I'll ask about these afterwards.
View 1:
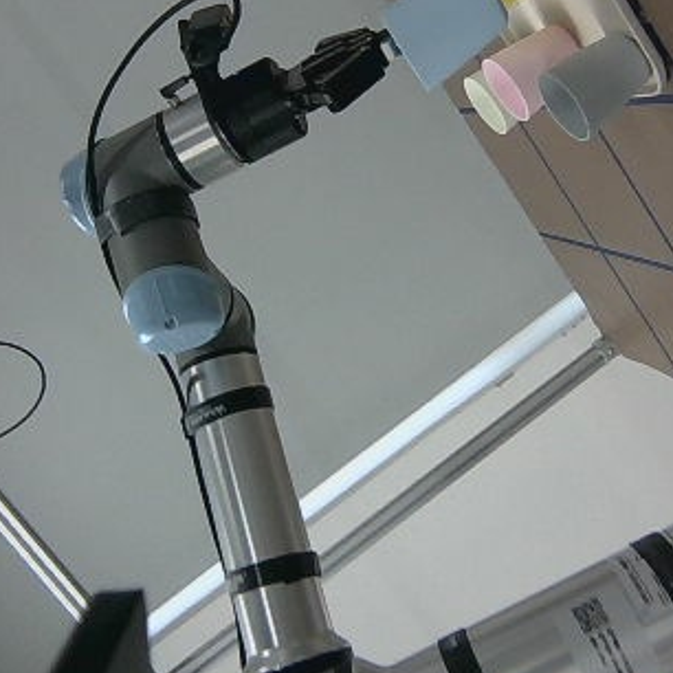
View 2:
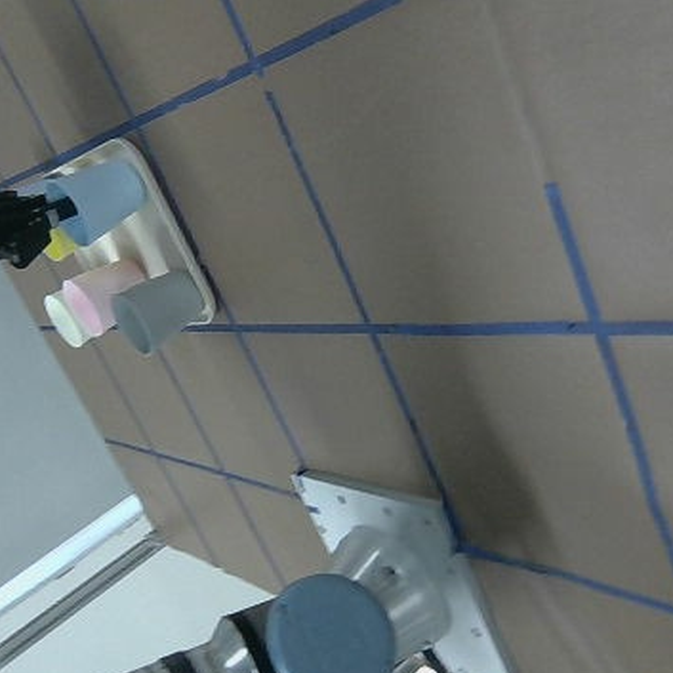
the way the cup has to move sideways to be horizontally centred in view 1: left.
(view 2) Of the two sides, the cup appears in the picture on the left.
